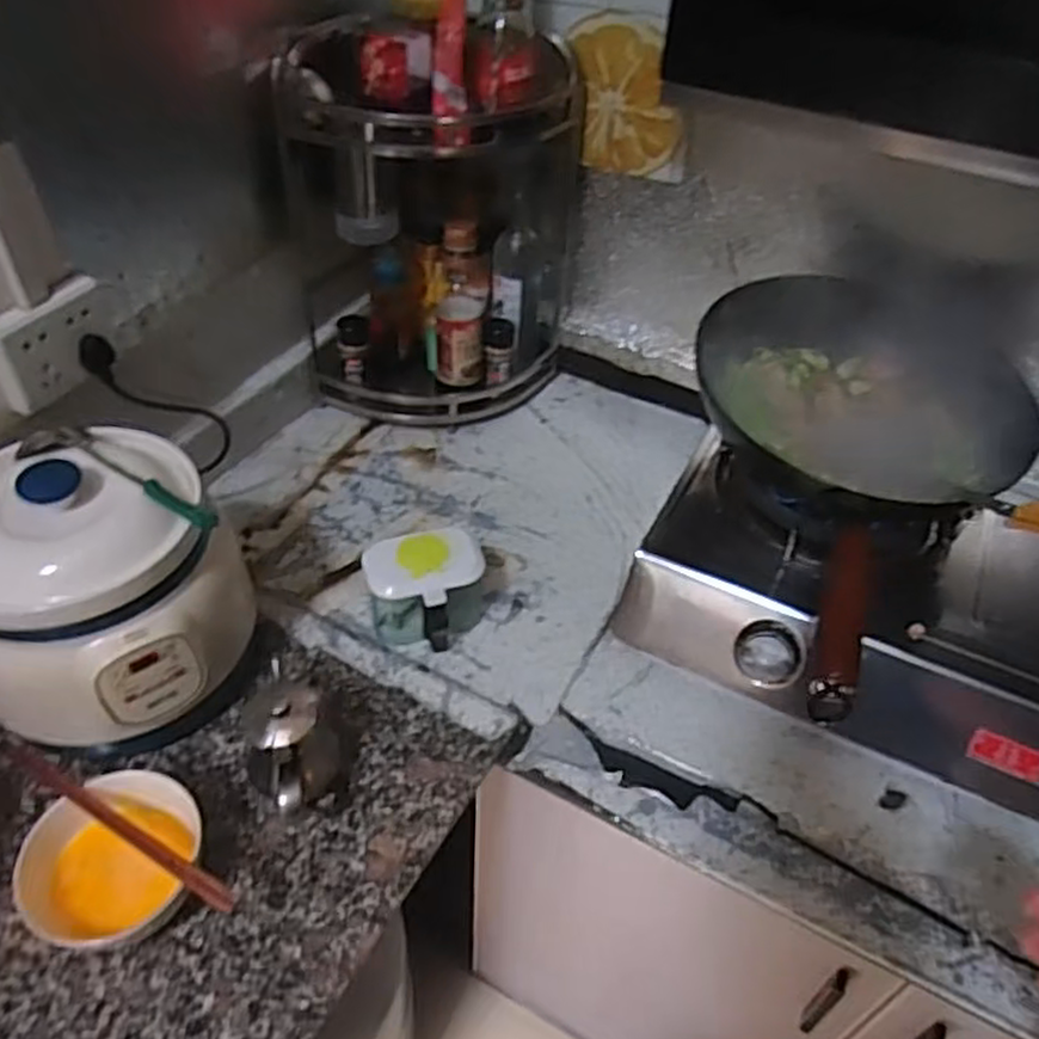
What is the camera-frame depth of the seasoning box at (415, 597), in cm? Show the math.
Edge pixels: (361, 570), (486, 570)
Real size across the line of sight ~ 12.6 cm
Size in the image = 486 - 361 = 125 px
Focal length ~ 860 px
Distance = focal length * real size / size in the image = 860 * 12.6 / 125 = 86.7 cm
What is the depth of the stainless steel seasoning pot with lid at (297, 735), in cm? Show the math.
Edge pixels: (274, 657), (295, 811)
Real size across the line of sight ~ 12.9 cm
Size in the image = sqrt((295 - 274)**2 + (811 - 657)**2) = 155 px
Distance = focal length * real size / size in the image = 860 * 12.9 / 155 = 71.6 cm
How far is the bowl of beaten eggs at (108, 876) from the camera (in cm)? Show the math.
Edge pixels: (16, 857), (199, 857)
Real size across the line of sight ~ 14.1 cm
Size in the image = 199 - 16 = 183 px
Distance = focal length * real size / size in the image = 860 * 14.1 / 183 = 66.3 cm
